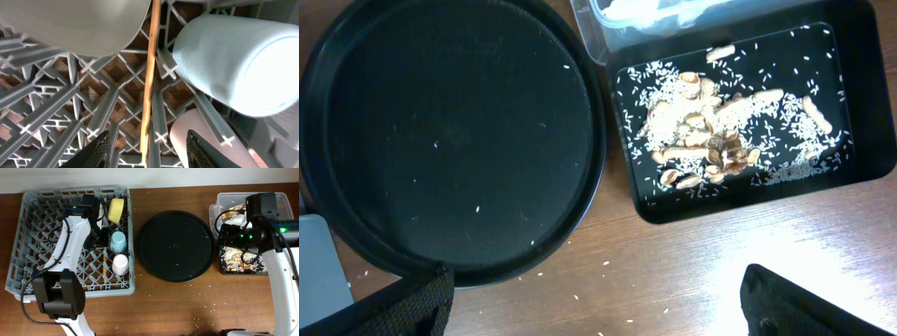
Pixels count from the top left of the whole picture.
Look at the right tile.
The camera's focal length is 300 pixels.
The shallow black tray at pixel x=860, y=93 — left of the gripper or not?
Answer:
no
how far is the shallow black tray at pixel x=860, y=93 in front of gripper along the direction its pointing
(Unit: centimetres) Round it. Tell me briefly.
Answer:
Still 26 centimetres.
